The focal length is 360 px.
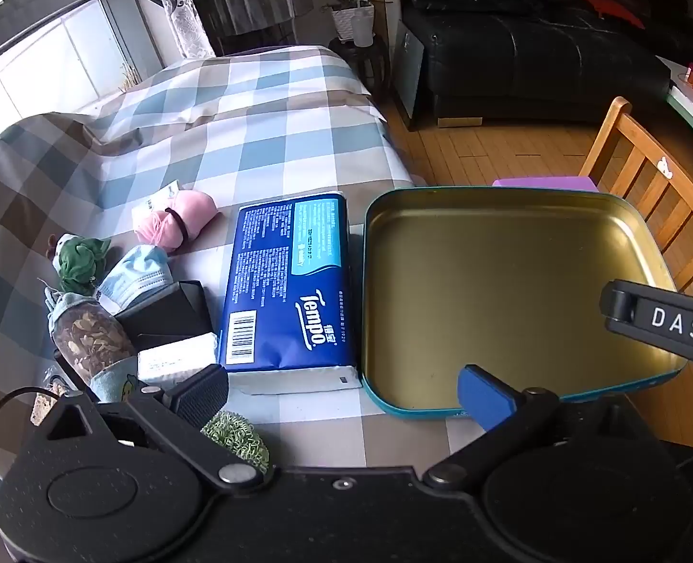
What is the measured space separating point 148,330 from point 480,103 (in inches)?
41.21

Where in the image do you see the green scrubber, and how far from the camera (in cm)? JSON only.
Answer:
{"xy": [238, 439], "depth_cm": 21.0}

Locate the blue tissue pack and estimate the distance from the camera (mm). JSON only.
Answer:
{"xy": [288, 288], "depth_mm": 245}

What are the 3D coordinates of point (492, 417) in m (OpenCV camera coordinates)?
(0.046, 0.043, 0.101)

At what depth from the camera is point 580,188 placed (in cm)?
34.0

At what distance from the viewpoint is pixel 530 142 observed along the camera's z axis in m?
0.959

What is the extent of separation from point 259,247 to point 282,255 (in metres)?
0.023

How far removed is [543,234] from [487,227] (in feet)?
0.193

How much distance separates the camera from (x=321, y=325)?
22.7cm

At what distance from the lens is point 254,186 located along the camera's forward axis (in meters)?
0.399

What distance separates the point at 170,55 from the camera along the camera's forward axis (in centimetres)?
103.1

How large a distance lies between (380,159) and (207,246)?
21.6 centimetres

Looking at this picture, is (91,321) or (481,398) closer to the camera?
(481,398)

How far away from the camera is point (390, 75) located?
43.33 inches

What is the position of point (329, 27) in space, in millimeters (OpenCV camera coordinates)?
(-53, -824, 947)

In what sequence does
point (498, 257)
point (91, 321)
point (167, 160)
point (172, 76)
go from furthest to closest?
point (172, 76), point (167, 160), point (498, 257), point (91, 321)

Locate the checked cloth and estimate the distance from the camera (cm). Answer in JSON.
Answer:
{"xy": [255, 116], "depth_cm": 47.3}

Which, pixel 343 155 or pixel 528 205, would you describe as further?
pixel 343 155

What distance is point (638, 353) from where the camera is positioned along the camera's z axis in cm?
23.1

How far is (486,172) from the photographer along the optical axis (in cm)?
90.4
